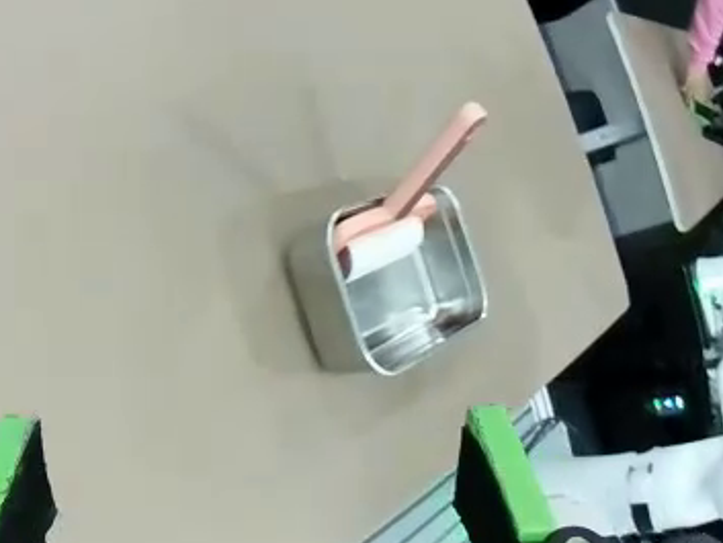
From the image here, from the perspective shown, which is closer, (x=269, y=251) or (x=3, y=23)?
(x=3, y=23)

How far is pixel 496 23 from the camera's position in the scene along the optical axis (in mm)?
958

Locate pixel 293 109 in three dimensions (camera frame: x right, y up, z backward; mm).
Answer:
(-54, 134, -604)

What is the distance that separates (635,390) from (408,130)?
2374 millimetres

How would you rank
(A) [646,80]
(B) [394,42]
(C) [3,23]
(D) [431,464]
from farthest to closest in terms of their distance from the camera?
(A) [646,80] > (B) [394,42] > (D) [431,464] > (C) [3,23]

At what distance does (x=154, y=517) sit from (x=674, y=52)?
238.1 cm

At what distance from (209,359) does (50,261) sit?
0.128m

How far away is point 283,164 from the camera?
1.905 ft

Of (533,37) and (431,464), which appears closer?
(431,464)

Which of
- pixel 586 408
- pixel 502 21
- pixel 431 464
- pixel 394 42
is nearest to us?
pixel 431 464

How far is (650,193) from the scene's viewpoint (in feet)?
10.313

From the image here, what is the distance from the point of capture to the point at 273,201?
564 mm

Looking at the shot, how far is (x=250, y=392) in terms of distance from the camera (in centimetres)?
50.7

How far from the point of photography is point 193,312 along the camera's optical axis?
48.4 cm

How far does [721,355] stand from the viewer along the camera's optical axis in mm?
1891

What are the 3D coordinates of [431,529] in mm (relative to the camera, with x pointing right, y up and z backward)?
(89, -305, -849)

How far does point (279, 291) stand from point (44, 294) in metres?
0.188

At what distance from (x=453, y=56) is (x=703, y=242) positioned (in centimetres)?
149.5

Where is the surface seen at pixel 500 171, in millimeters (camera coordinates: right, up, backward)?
(164, 114, -854)

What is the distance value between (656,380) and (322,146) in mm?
2472

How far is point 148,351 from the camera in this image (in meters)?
0.452

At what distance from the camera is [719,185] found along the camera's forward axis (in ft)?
7.566

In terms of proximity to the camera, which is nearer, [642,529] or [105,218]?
[105,218]
